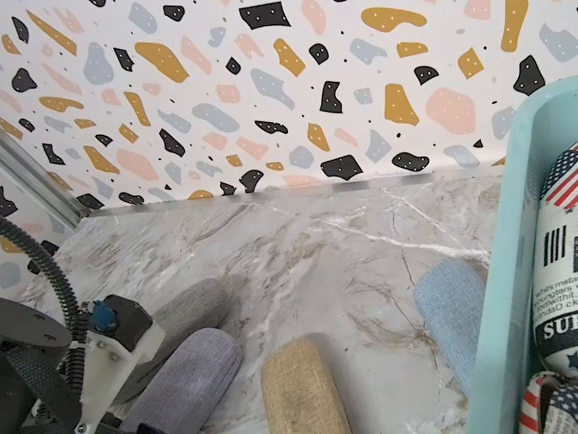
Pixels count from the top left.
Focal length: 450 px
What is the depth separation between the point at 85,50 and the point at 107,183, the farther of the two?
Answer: 7.3 inches.
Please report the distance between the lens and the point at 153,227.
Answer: 29.8 inches.
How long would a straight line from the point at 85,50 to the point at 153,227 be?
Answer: 8.9 inches.
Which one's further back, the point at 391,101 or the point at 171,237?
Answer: The point at 171,237.
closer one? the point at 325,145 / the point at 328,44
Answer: The point at 328,44.
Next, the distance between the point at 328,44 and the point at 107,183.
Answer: 19.1 inches.
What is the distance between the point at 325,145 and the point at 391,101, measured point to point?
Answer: 4.6 inches.
